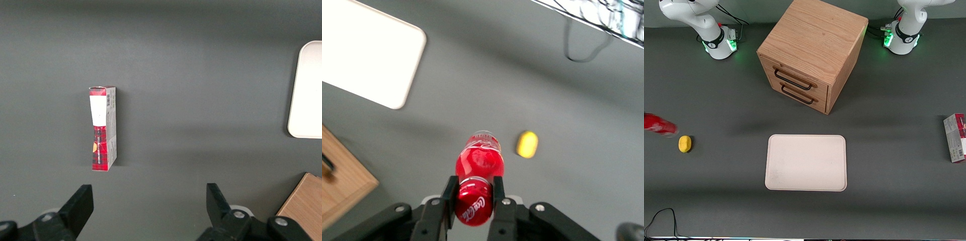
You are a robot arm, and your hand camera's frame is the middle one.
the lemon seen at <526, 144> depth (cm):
60
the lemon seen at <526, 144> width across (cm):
6
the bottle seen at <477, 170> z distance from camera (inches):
6
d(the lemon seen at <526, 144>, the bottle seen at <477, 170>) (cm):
46
